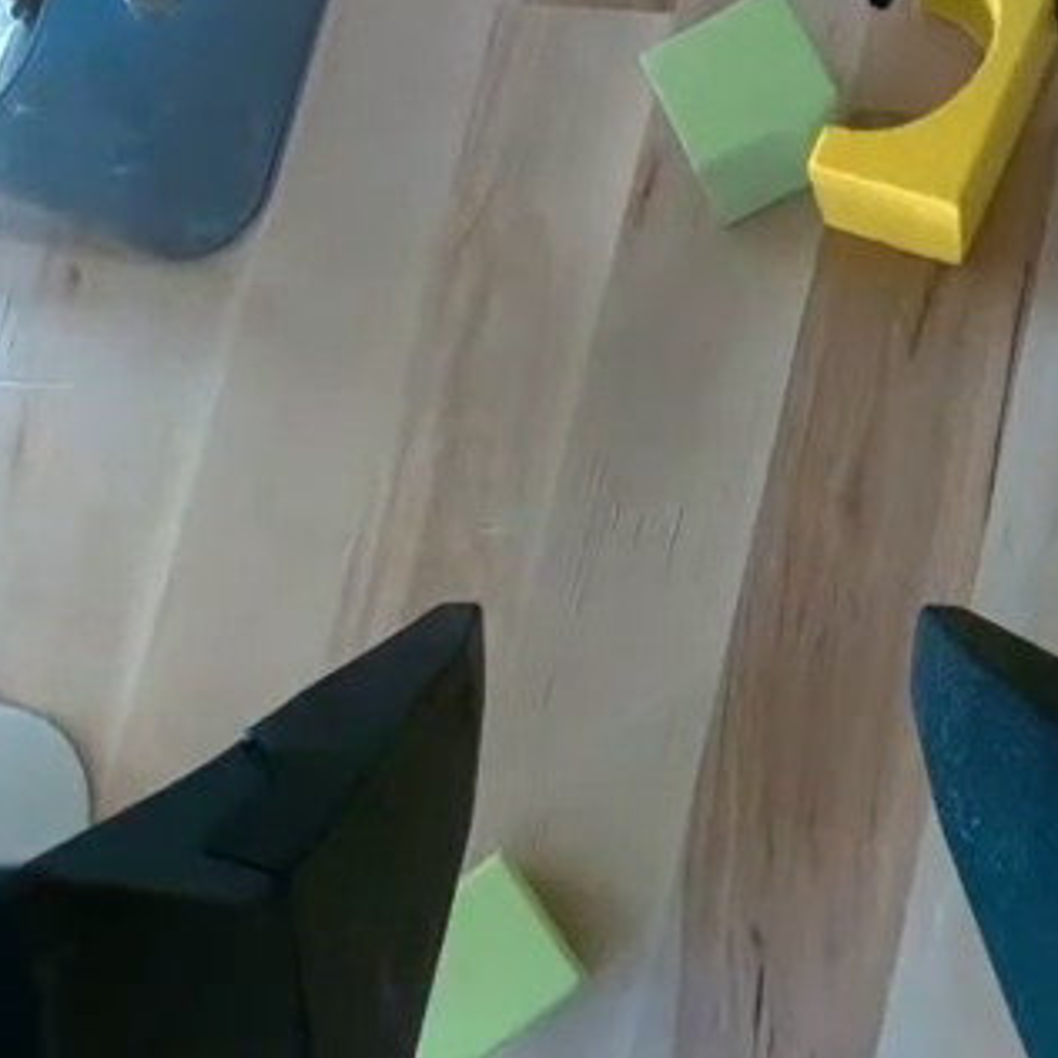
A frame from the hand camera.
The light green block @ (738,75) width?
Answer: 30 millimeters
How distant is the light green block @ (738,75) from the yellow arched block @ (902,179)?
Answer: 39 millimeters
